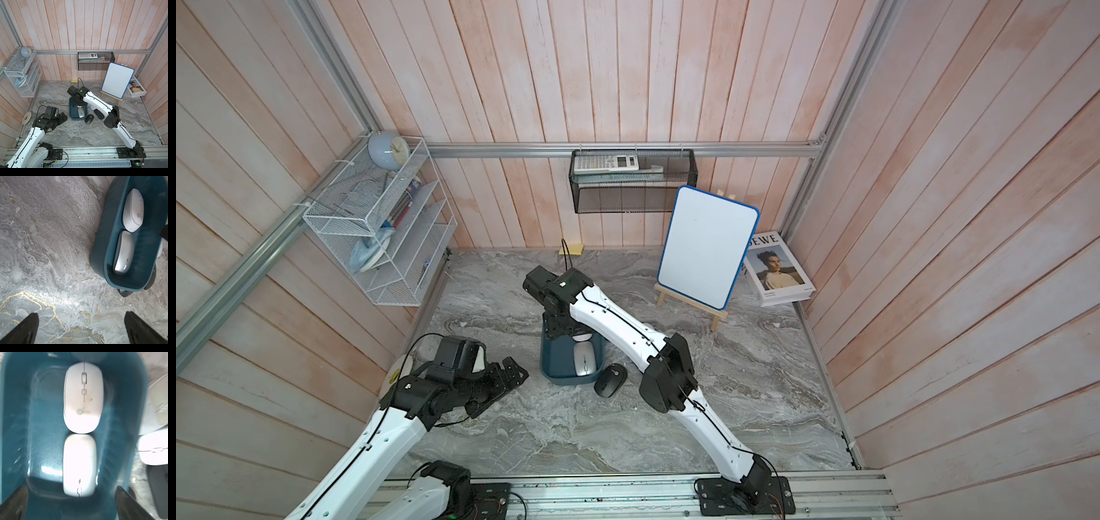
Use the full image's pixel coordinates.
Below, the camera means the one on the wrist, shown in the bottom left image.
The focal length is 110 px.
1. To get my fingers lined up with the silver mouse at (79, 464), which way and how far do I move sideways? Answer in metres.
right by 0.012 m
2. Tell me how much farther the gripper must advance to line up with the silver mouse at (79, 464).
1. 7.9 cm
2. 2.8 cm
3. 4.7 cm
1.
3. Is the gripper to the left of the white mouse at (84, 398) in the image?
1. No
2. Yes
2.
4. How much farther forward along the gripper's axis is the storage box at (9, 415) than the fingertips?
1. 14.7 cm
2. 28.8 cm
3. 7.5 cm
3.
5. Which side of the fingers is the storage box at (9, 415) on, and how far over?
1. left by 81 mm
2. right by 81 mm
1.
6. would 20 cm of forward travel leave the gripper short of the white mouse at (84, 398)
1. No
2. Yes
1.
